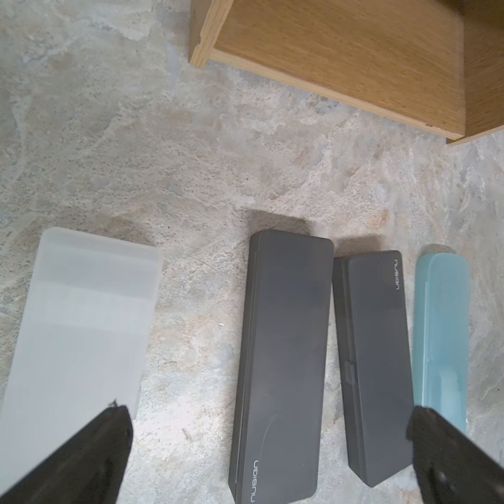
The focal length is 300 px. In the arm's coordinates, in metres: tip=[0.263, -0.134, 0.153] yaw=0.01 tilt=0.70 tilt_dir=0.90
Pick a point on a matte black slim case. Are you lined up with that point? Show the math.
Matte black slim case: at (281, 352)
Spot straight below the gripper: (182, 327)
Error right in the image ≈ 0.069 m
Error up in the image ≈ -0.020 m
Image right, in the arm's axes = (cos(yaw), sin(yaw)) = (cos(0.01), sin(0.01)) = (1.000, 0.010)
Image up, in the arm's axes = (-sin(yaw), cos(yaw)) = (-0.010, 1.000)
Move = error right · image right + error up · image up = 0.069 · (1.000, 0.010) + (-0.020) · (-0.010, 1.000) = (0.069, -0.019) m
Goal = tip + move = (0.263, -0.134) + (0.069, -0.019) = (0.332, -0.153) m
Length of the move = √(0.069² + (-0.019)²) = 0.072 m
Lined up (within 0.02 m)? 0.072 ≥ 0.02, so no
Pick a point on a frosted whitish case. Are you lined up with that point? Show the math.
Frosted whitish case: at (80, 328)
Spot straight below the gripper: (182, 327)
Error right in the image ≈ -0.061 m
Error up in the image ≈ 0.010 m
Image right, in the arm's axes = (cos(yaw), sin(yaw)) = (cos(0.01), sin(0.01)) = (1.000, 0.010)
Image up, in the arm's axes = (-sin(yaw), cos(yaw)) = (-0.010, 1.000)
Move = error right · image right + error up · image up = -0.061 · (1.000, 0.010) + 0.010 · (-0.010, 1.000) = (-0.061, 0.009) m
Goal = tip + move = (0.263, -0.134) + (-0.061, 0.009) = (0.202, -0.125) m
Length of the move = √((-0.061)² + 0.009²) = 0.062 m
Lined up (within 0.02 m)? 0.062 ≥ 0.02, so no
